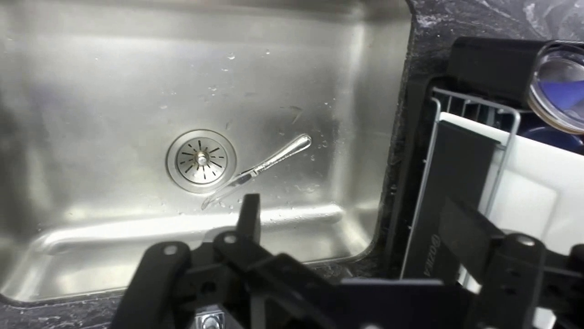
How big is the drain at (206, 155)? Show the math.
Real span: about 11.2 cm
Endpoints: (174, 180), (227, 140)
Apparent span = sqrt((227 - 174)^2 + (180 - 140)^2) = 66 px
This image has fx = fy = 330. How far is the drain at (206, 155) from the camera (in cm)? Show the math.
Distance from the camera = focal length * real span / apparent span = 330 * 11.2 / 66 = 56.0 cm
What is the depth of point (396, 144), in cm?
48.1
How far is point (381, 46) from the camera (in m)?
0.498
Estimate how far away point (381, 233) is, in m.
0.535
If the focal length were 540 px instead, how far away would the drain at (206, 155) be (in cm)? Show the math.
Distance from the camera = focal length * real span / apparent span = 540 * 11.2 / 66 = 91.6 cm
